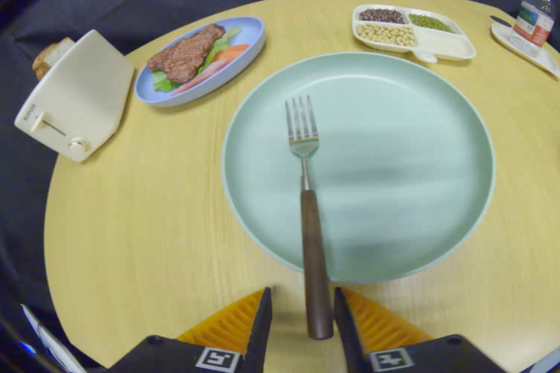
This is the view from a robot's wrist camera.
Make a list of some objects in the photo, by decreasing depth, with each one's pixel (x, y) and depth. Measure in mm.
- blue oval plate: [252, 29]; 260 mm
- green lettuce leaf: [161, 82]; 251 mm
- brown meat steak: [181, 65]; 238 mm
- white divided tray: [433, 45]; 207 mm
- fork with brown handle: [303, 136]; 192 mm
- light green plate: [403, 169]; 172 mm

